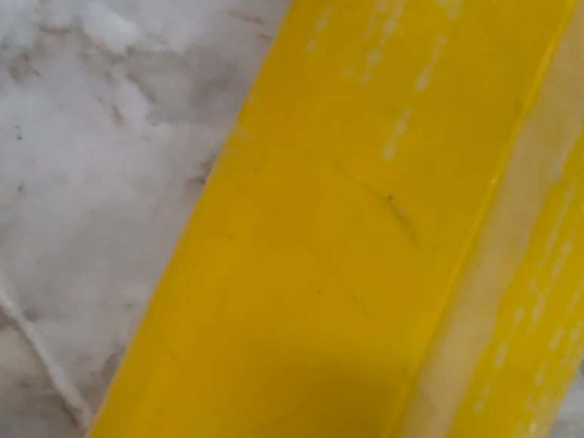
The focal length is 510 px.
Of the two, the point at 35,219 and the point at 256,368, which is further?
the point at 35,219

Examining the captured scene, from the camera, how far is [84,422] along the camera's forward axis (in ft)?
0.30

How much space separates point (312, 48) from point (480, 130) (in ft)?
0.10

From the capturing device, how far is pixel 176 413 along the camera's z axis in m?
0.07

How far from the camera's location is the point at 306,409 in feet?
0.24

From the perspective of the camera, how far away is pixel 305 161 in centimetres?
8.6

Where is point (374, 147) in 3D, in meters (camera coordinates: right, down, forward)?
(0.012, -0.010, 0.087)

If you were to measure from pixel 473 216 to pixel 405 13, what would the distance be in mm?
33

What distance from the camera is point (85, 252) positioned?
0.10 meters

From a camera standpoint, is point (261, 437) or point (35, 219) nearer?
point (261, 437)

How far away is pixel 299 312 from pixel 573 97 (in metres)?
0.06

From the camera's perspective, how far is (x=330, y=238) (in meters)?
0.08

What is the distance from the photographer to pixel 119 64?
4.17 inches

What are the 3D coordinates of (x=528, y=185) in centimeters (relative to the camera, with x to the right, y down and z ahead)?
(3.8, -0.4, 9.3)

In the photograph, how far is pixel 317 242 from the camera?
0.268 feet

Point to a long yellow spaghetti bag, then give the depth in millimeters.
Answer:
(329,253), 81 millimeters

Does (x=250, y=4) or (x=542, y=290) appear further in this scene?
(x=250, y=4)
